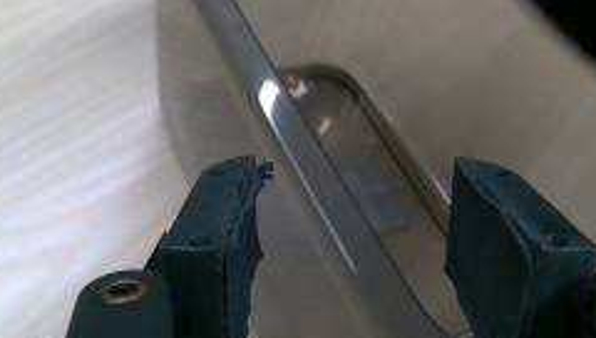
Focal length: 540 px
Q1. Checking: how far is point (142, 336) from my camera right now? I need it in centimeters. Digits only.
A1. 6.0

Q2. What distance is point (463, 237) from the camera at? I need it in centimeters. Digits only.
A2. 9.7

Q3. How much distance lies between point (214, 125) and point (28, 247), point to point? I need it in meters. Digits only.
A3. 0.098

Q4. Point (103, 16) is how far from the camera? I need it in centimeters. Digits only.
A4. 31.7

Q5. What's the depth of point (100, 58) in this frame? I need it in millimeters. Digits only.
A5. 297

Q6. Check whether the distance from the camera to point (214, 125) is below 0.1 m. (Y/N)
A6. N

